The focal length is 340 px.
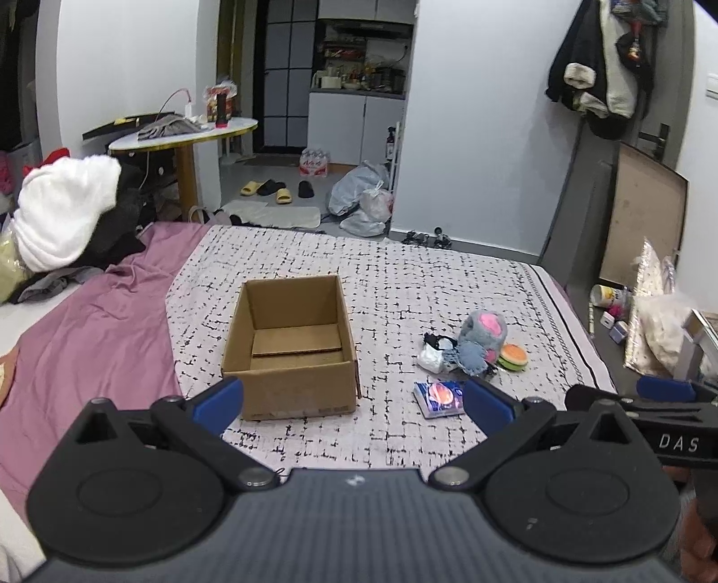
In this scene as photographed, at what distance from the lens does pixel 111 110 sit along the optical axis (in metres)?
1.182

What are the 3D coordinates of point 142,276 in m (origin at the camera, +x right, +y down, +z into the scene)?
(-0.474, -0.051, 0.637)

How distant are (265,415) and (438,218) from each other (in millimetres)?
1530

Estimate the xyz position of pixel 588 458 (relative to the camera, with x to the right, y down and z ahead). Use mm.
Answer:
(52, 35, 54)

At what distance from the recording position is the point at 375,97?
2.323 m

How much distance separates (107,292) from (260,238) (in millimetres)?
402

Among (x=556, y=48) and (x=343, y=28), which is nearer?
(x=556, y=48)

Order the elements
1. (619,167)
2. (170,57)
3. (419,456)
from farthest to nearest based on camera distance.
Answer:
(170,57) → (619,167) → (419,456)

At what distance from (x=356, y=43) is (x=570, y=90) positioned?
7.121ft

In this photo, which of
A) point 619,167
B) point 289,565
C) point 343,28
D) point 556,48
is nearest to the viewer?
point 289,565

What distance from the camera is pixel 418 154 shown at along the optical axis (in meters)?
1.505

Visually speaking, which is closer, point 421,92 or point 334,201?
point 421,92

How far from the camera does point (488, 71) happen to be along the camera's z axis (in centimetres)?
119.4

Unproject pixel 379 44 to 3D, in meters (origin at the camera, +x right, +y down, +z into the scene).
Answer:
(0.223, -2.294, 2.356)

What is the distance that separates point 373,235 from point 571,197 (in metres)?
1.087

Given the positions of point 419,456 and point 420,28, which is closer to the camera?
point 419,456

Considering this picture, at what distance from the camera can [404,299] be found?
0.647 m

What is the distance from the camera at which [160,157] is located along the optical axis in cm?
127.9

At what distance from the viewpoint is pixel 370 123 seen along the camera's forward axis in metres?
2.462

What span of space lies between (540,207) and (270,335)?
162.7 centimetres

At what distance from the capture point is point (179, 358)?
0.442m

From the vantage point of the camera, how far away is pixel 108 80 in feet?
3.463

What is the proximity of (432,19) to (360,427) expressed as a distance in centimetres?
161.5
